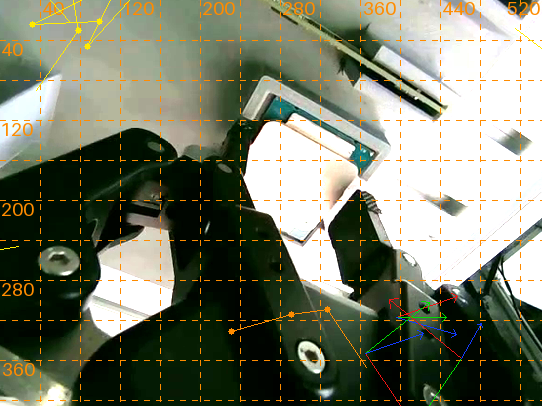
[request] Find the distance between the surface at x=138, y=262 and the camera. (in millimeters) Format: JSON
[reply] {"estimate_mm": 198}
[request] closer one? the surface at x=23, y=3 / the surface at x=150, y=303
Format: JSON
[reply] {"estimate": "surface at x=23, y=3"}
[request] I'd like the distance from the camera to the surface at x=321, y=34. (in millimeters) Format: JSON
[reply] {"estimate_mm": 111}
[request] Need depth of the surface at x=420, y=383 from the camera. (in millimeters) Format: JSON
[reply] {"estimate_mm": 68}
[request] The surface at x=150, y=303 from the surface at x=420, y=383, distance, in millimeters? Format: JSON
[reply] {"estimate_mm": 191}
